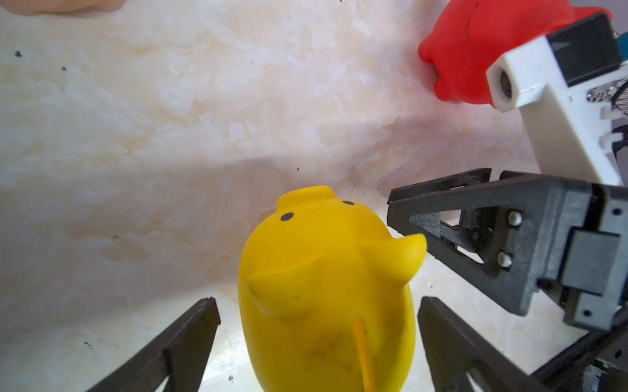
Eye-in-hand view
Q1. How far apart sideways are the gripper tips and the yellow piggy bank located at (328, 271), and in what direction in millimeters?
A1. Right by 5mm

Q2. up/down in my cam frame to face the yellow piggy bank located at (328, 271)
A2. Up

